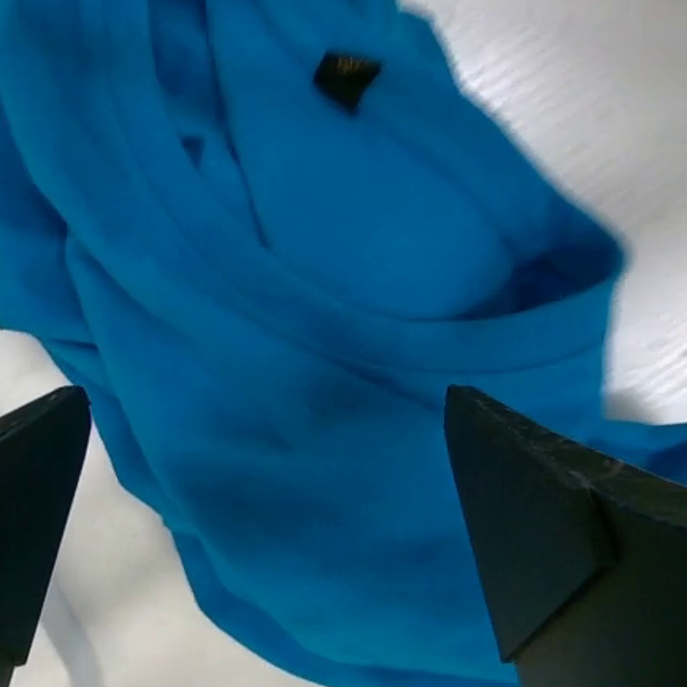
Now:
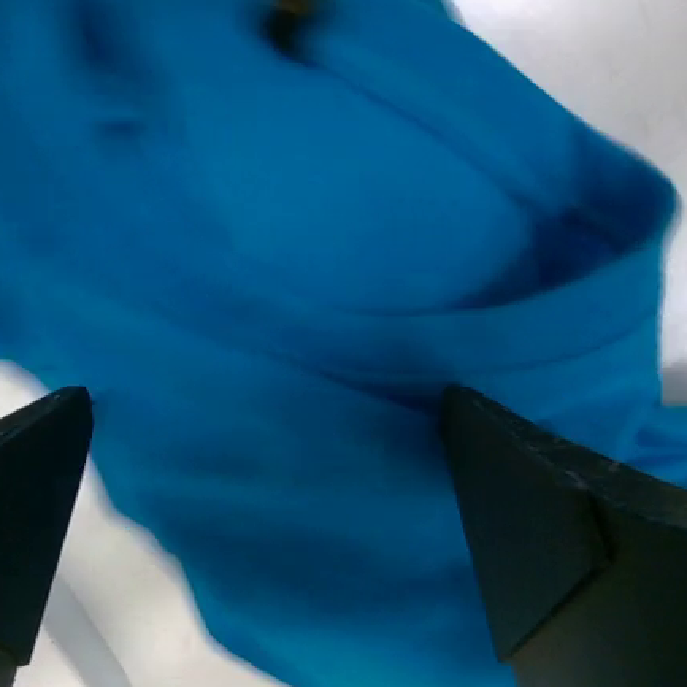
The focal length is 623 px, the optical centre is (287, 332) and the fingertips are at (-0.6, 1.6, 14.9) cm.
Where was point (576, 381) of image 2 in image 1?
[538, 385]
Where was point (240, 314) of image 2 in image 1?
[272, 307]
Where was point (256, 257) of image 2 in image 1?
[287, 261]
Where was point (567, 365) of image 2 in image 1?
[531, 372]
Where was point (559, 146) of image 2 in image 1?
[537, 203]
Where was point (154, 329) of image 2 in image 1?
[200, 310]
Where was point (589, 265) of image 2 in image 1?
[557, 296]
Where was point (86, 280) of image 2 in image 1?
[143, 262]
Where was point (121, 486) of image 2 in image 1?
[144, 450]
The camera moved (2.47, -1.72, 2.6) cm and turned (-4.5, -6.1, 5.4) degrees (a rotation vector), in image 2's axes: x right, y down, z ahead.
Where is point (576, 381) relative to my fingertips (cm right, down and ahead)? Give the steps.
Match in image 1: (538, 385)
Lens distortion: small
Without the rotation = (538, 385) rotated by (4.5, 6.1, -5.4) degrees = (620, 309)
Shift in y = 309 − 381 = -72 px
Pixels from centre = 309 − 332 = -23 px
Depth = (focal length × move down − pixels from centre × move ahead) ÷ shift = (623 × (-1.72) − (-23) × 2.6) ÷ (-72) = (-1071.56 − (-59.8)) ÷ (-72) = -1011.76 ÷ (-72) = 14.1 cm
Right of the camera = (x − centre x) × depth ÷ focal length = (576 − 287) × 14.1 ÷ 623 = 6.5 cm
Down from the camera = (y − centre y) × depth ÷ focal length = (381 − 332) × 14.1 ÷ 623 = 1.1 cm
From the fingertips = (right, down, depth) − fingertips = (6.5, 1.1, 14.1) − (-0.6, 1.6, 14.9) = (7.1, -0.5, -0.8) cm
Would the fingertips close on that exact spot? no
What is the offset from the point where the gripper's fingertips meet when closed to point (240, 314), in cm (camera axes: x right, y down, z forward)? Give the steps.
Match in image 1: (272, 307)
Lens distortion: small
Without the rotation = (272, 307) rotated by (4.5, 6.1, -5.4) degrees = (334, 256)
Shift in x = 334 − 240 = 94 px
Pixels from centre = 334 − 287 = 47 px
Depth = (focal length × move right − pixels from centre × move ahead) ÷ shift = (623 × 2.47 − 47 × 2.6) ÷ 94 = (1538.81 − 122.2) ÷ 94 = 1416.61 ÷ 94 = 15.1 cm
Right of the camera = (x − centre x) × depth ÷ focal length = (240 − 287) × 15.1 ÷ 623 = -1.1 cm
Down from the camera = (y − centre y) × depth ÷ focal length = (314 − 332) × 15.1 ÷ 623 = -0.4 cm
From the fingertips = (right, down, depth) − fingertips = (-1.1, -0.4, 15.1) − (-0.6, 1.6, 14.9) = (-0.5, -2.0, 0.2) cm
Would the fingertips close on that exact spot? no
